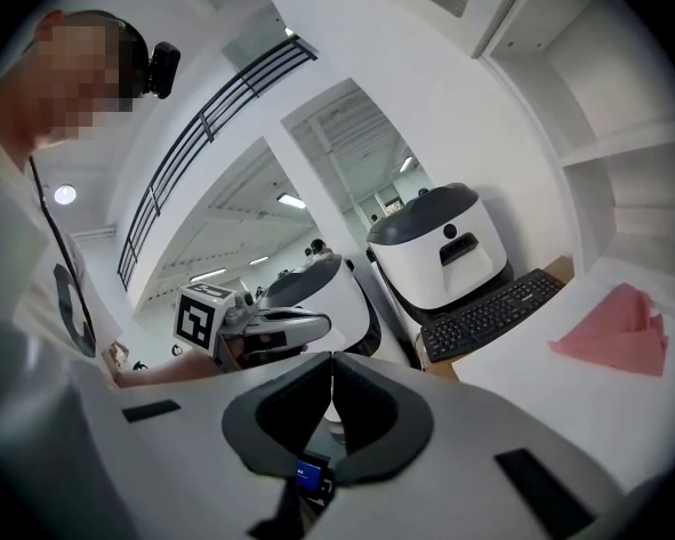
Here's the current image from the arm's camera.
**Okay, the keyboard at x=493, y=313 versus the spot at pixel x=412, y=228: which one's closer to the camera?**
The keyboard at x=493, y=313

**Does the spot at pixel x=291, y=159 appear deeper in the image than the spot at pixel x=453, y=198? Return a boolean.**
True

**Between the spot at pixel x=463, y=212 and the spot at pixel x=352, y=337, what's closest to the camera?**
The spot at pixel x=463, y=212

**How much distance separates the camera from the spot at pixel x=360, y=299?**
78.7 cm

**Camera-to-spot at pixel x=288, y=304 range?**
69.2 cm

